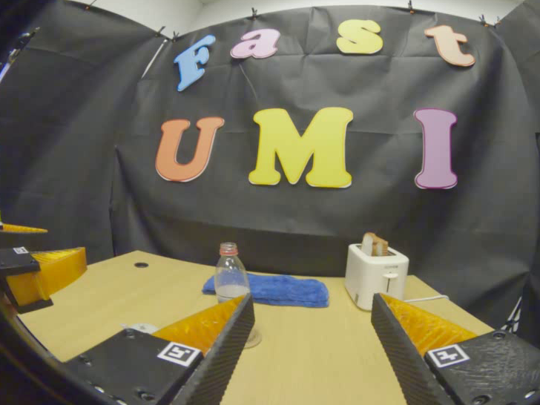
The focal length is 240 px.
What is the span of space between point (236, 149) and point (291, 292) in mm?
595

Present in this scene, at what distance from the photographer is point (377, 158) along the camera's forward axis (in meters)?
0.69

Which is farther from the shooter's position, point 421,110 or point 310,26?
point 310,26

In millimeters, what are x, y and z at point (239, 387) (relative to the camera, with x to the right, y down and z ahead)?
(-59, 293, 246)

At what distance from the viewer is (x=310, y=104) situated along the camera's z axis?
2.614 ft

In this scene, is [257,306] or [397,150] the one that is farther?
[397,150]

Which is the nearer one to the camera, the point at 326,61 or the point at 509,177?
the point at 509,177

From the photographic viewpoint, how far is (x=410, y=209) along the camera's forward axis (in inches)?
25.89

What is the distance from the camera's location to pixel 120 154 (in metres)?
1.12

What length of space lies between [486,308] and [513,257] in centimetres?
22.1

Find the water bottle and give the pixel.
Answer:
(230, 276)

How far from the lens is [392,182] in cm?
67.3

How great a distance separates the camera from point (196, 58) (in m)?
1.05

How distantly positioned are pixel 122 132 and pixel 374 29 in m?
1.37

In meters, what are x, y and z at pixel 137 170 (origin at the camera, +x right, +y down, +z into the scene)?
(-0.660, -0.181, 1.071)

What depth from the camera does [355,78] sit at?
0.74 m

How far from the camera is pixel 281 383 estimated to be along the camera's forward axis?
25.7 cm

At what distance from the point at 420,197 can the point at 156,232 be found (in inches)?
41.52
